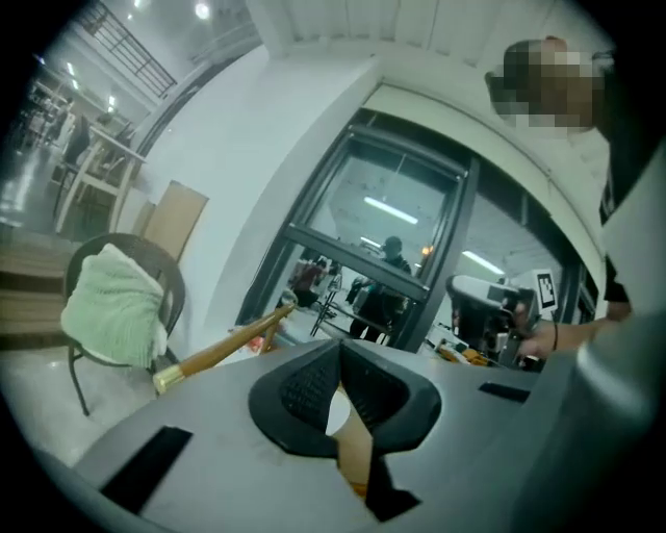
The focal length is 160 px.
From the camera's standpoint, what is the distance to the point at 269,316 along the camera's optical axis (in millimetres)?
359

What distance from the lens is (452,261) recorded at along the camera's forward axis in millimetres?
720

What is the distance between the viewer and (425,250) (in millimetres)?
906

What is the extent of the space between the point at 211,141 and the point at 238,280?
995 mm

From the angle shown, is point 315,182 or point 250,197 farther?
point 315,182

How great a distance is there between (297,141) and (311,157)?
0.546 feet

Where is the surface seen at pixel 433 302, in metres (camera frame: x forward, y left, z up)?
(0.712, -0.496, -0.194)

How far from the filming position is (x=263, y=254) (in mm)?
826

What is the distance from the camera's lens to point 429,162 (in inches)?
32.15

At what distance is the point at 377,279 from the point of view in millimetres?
793

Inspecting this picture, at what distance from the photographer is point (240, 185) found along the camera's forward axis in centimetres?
63.3

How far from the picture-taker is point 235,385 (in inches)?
1.95

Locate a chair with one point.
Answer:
(176,296)

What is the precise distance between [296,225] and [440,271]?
32.54 inches

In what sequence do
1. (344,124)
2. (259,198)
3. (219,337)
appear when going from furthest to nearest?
1. (344,124)
2. (219,337)
3. (259,198)

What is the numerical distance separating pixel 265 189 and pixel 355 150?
771mm

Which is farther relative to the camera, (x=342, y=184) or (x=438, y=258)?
(x=342, y=184)

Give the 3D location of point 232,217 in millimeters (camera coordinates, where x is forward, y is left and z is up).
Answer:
(618, 465, 213)
